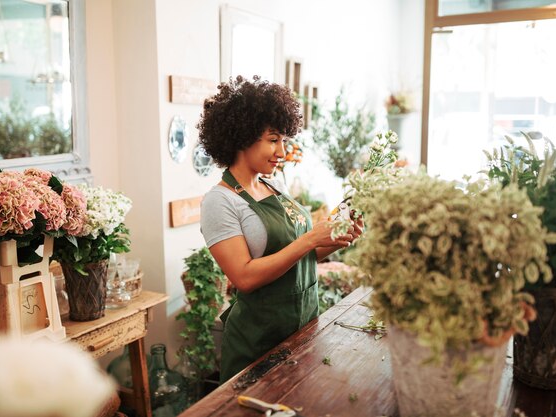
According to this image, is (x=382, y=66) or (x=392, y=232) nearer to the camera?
(x=392, y=232)

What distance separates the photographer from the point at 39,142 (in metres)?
2.90

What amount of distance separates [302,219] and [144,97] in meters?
1.57

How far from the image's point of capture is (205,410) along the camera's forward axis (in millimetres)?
1267

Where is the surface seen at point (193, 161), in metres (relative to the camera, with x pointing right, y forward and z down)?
(-0.51, 3.67, -0.29)

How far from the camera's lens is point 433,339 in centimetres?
99

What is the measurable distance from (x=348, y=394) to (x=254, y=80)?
4.22 feet

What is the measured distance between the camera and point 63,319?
257 cm

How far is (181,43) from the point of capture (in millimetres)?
3491

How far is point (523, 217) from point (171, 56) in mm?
2744

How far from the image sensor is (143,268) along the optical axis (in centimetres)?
353

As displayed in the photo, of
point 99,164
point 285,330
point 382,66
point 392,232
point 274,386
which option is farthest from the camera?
point 382,66

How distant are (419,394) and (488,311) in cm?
21

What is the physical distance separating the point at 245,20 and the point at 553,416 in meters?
3.41

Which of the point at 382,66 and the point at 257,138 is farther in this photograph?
the point at 382,66

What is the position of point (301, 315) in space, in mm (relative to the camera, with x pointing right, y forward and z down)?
(79, 2031, 360)

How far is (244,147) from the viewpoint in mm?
2110

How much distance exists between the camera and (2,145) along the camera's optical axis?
8.83 feet

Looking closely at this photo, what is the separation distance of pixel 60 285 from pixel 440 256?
2078mm

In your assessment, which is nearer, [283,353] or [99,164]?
[283,353]

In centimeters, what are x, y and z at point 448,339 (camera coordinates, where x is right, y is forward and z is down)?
(29, 101, 22)

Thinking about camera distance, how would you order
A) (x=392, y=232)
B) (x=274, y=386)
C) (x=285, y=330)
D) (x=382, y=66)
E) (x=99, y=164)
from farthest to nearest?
1. (x=382, y=66)
2. (x=99, y=164)
3. (x=285, y=330)
4. (x=274, y=386)
5. (x=392, y=232)

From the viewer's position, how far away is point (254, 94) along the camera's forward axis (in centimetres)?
213
